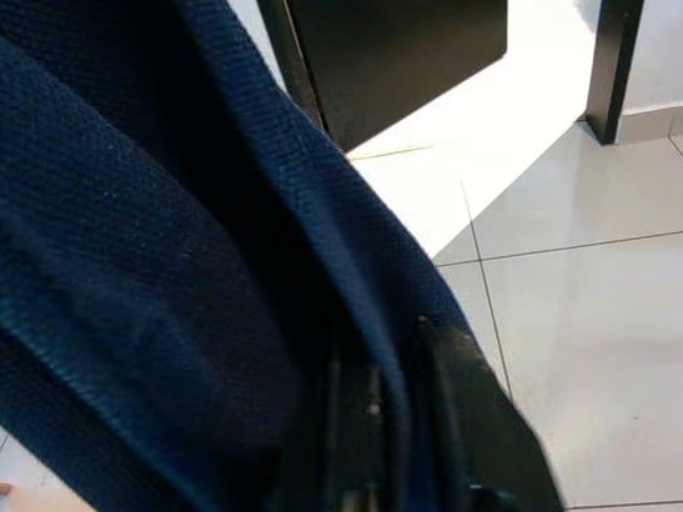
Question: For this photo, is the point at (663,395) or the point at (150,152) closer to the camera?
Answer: the point at (150,152)

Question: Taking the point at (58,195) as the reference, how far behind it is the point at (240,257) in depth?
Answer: 2.3 cm

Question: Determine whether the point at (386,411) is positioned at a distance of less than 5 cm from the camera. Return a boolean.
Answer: false

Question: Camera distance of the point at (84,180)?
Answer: 6.7 cm

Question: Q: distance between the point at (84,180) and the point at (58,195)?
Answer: 0.4 cm

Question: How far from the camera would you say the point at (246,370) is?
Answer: 8.6 cm

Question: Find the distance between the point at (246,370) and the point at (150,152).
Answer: 4.0 cm

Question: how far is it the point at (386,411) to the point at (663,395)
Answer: 96.4 cm

